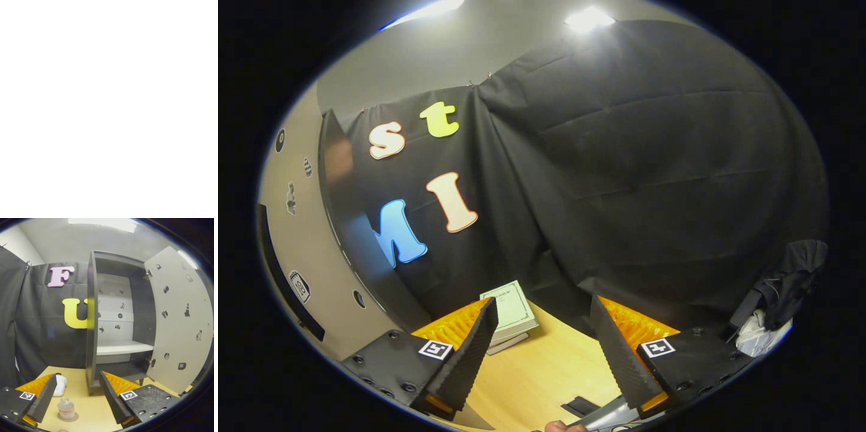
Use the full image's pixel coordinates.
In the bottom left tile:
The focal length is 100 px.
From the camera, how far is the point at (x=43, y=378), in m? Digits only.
0.096
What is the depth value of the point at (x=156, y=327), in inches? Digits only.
20.5
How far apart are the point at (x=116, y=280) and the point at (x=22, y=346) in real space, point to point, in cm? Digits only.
115.9
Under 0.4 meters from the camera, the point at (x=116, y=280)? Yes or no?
no
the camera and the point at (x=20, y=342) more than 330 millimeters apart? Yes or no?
yes
